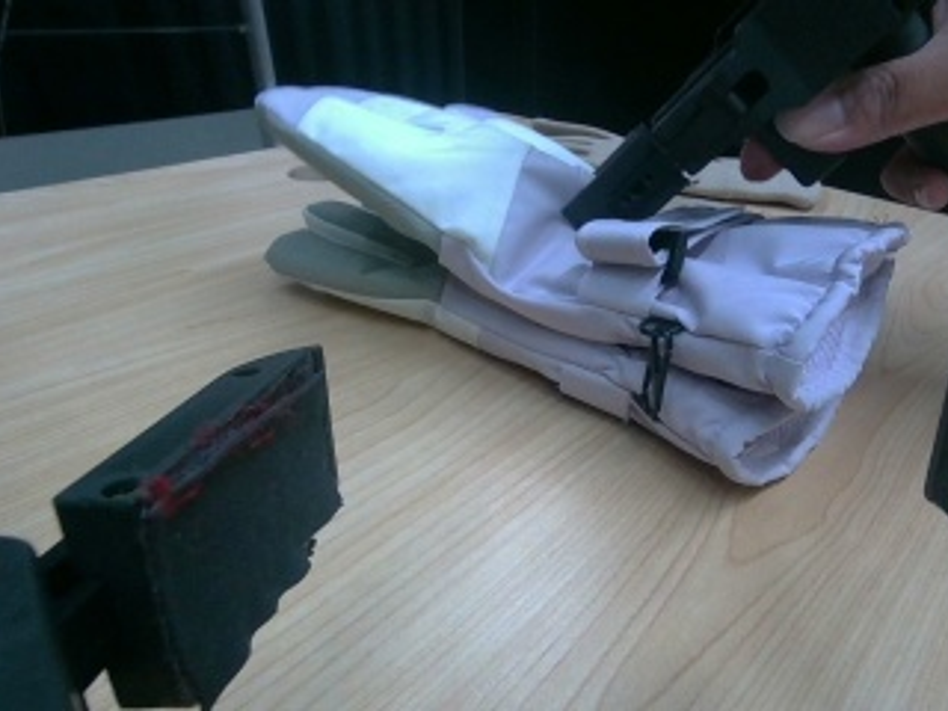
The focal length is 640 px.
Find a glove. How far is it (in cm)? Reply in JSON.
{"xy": [765, 303], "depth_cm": 17.0}
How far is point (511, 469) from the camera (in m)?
0.20
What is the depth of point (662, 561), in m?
0.17
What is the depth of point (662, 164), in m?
0.21
